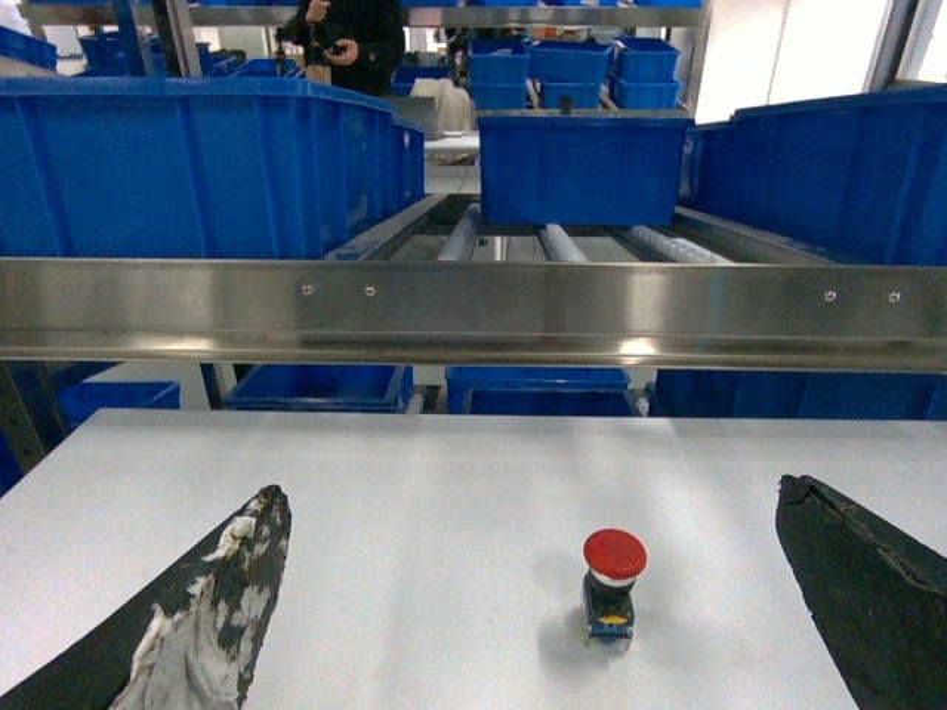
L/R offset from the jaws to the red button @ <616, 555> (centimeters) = right by 7.1
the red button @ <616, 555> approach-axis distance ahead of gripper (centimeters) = 17.8
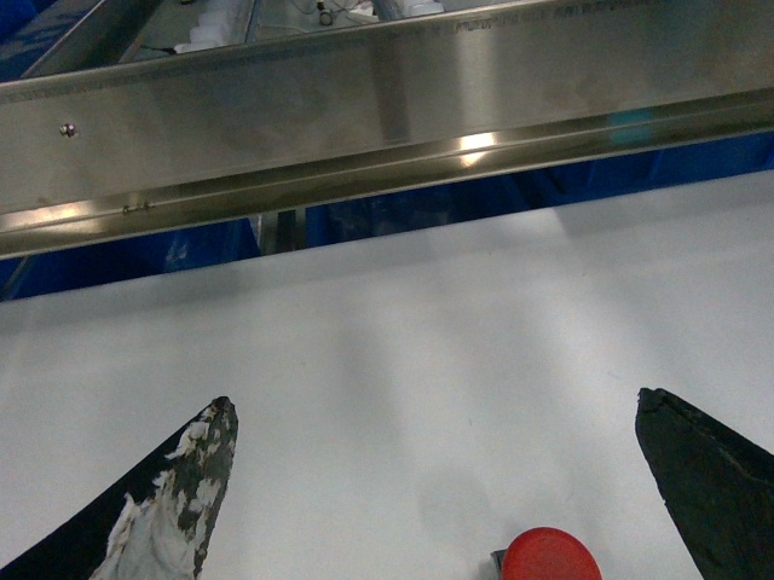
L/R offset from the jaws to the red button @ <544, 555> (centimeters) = right by 4.8
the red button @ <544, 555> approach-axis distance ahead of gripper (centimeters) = 3.6
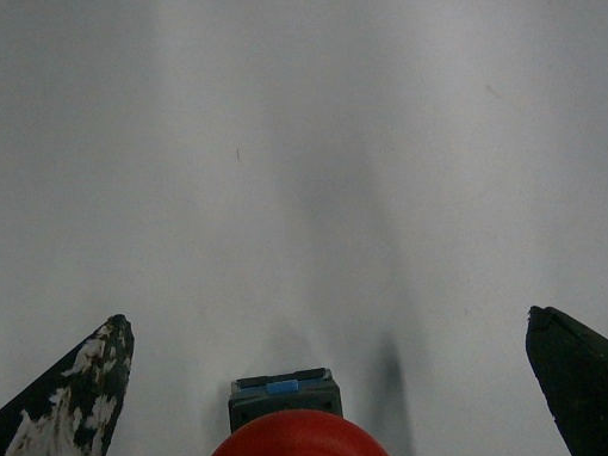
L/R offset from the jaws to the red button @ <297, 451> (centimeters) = left by 0.8
